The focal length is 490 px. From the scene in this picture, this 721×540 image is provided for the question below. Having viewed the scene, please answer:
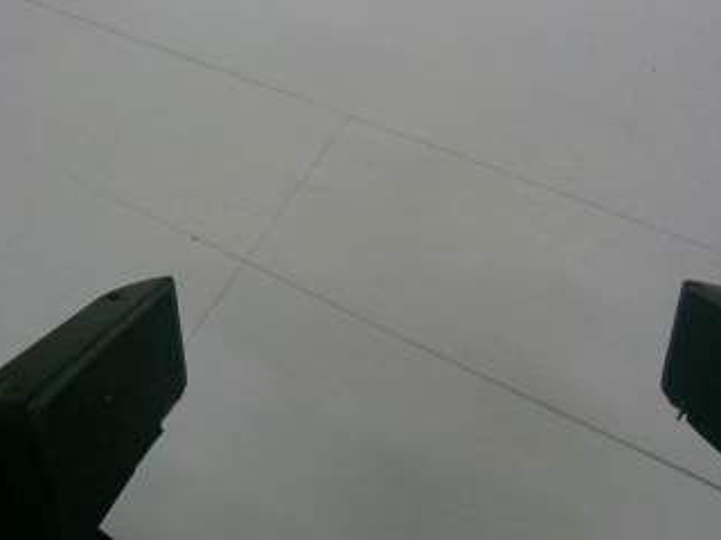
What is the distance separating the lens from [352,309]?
200mm

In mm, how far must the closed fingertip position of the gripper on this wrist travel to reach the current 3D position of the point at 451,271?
96

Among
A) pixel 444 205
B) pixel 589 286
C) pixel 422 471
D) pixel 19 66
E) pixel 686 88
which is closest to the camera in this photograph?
pixel 422 471

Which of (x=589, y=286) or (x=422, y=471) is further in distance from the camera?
(x=589, y=286)

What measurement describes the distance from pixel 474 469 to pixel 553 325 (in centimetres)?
6.4

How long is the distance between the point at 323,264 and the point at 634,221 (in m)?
0.136

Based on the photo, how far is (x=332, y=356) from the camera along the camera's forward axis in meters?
0.193

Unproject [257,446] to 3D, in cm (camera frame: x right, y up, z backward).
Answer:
(-3.7, -6.5, -18.0)

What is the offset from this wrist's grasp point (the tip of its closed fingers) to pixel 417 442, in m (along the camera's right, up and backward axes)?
(0.008, -0.056, -0.064)

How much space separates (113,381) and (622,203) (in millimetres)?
213

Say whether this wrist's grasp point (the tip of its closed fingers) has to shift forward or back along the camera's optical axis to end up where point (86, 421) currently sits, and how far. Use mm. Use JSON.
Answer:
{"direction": "back", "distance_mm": 48}

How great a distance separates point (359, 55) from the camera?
26.6cm

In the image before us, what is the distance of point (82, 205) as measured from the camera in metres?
0.234

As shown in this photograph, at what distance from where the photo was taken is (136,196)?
234 mm

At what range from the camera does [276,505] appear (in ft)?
0.560

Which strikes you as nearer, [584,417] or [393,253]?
[584,417]

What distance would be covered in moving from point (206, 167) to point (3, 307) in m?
0.105

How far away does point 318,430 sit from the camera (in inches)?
7.11

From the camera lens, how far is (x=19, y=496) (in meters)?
0.058

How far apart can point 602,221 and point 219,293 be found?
167 mm

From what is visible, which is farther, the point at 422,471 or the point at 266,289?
the point at 266,289

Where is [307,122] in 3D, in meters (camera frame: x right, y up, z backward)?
(-0.026, 0.074, -0.247)

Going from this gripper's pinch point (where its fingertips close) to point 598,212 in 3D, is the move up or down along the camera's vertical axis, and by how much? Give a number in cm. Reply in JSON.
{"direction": "up", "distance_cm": 3.2}

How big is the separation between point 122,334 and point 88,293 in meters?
0.162

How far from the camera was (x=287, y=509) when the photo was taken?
6.68 inches

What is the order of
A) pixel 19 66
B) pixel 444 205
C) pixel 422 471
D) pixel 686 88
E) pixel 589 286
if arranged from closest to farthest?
1. pixel 422 471
2. pixel 589 286
3. pixel 444 205
4. pixel 686 88
5. pixel 19 66

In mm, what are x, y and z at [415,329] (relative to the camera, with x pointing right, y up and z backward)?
(22, -24, -194)
